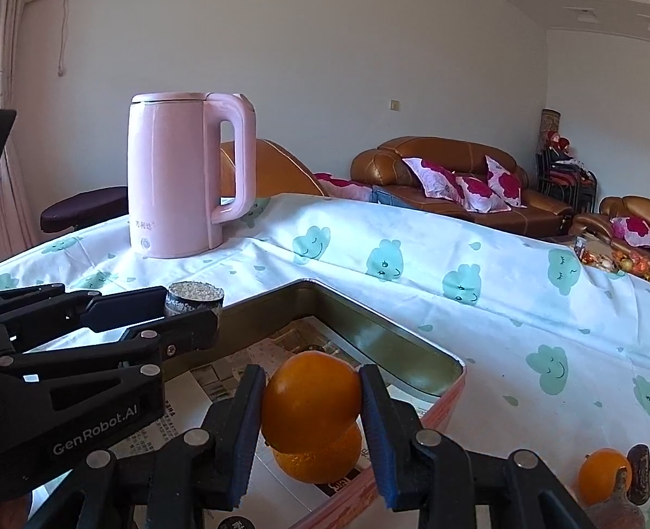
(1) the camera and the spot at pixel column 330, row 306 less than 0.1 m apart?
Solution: No.
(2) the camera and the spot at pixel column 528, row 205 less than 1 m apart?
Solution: No.
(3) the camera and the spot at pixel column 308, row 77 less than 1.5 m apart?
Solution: No.
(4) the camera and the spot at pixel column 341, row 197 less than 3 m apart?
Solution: Yes.
